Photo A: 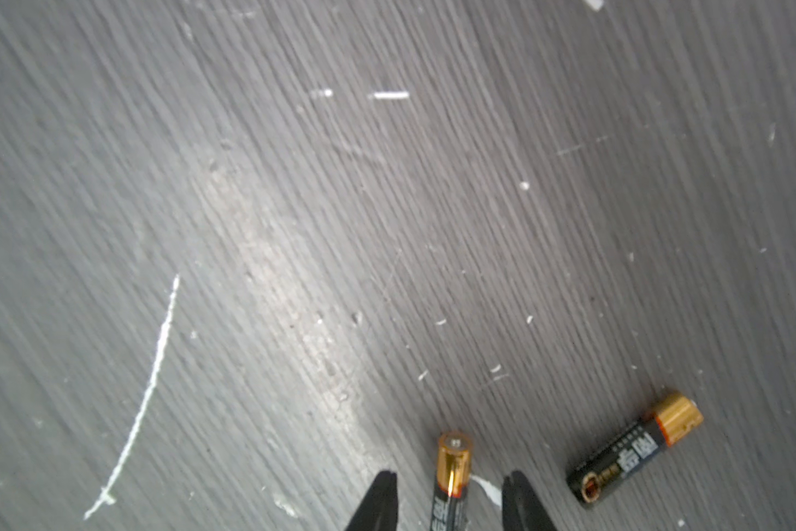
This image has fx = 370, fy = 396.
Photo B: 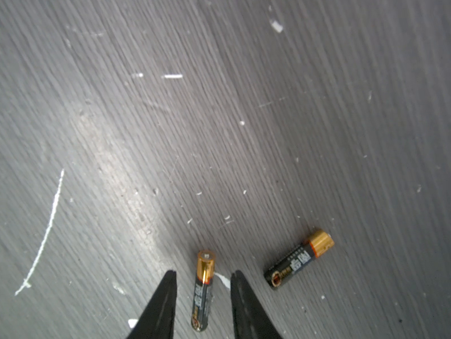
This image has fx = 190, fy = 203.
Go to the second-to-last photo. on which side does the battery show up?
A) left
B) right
B

